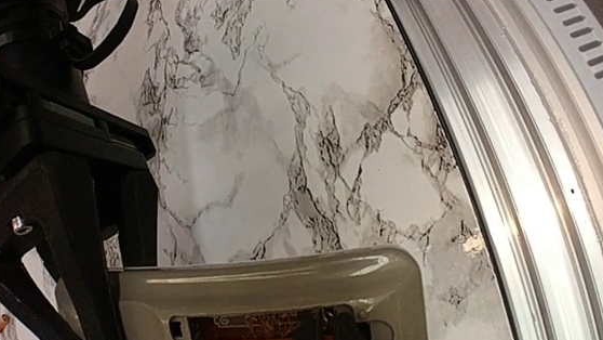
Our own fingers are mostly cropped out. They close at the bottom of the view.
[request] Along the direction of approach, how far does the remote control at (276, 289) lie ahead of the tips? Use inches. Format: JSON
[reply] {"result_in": 0.3}
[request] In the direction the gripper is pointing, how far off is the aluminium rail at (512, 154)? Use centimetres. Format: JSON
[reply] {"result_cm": 10.1}
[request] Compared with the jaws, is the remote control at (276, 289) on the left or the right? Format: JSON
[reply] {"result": "left"}
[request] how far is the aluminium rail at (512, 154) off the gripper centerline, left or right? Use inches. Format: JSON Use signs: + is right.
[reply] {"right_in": 4.0}
